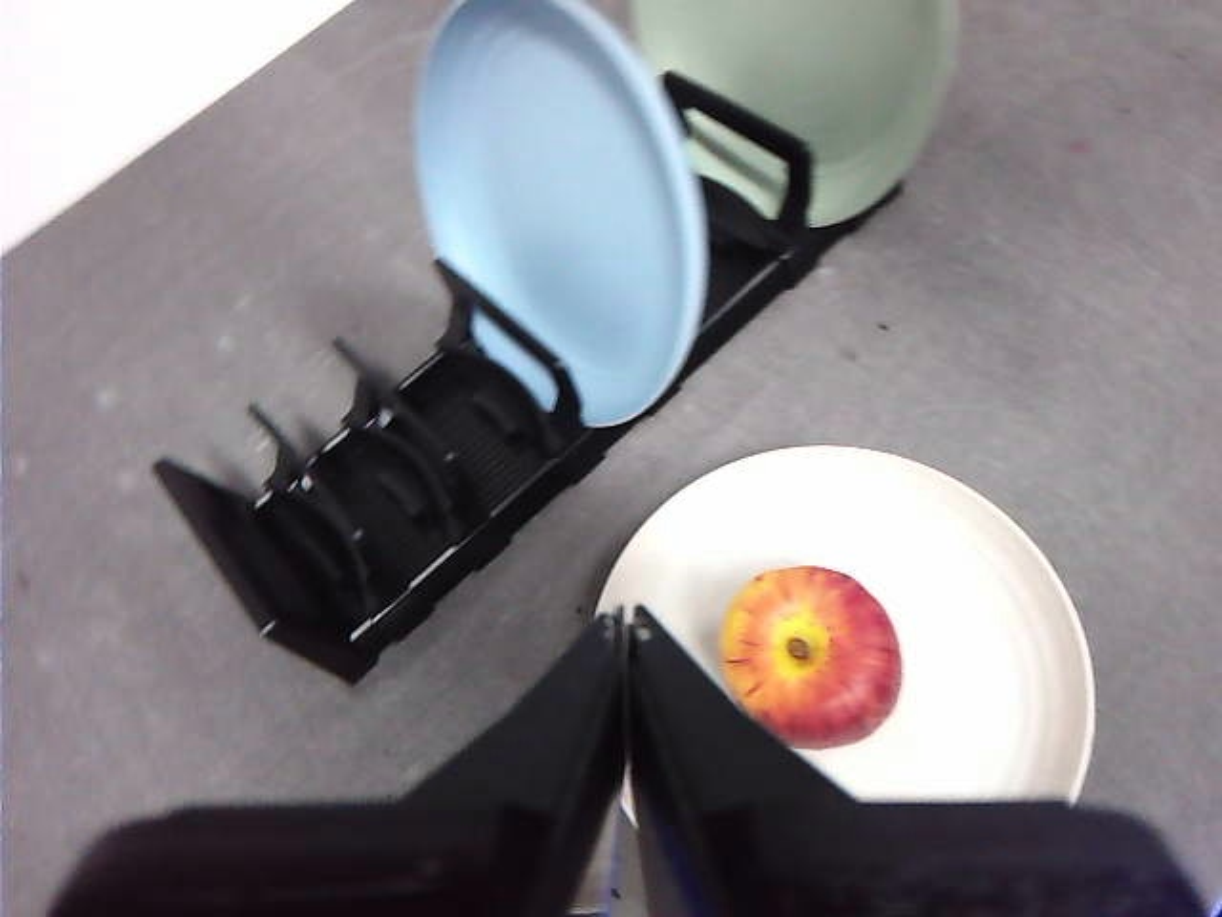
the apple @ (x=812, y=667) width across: 6.4 centimeters
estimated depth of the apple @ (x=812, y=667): 31.9 centimeters
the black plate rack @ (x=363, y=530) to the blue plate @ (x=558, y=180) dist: 20.3 centimeters
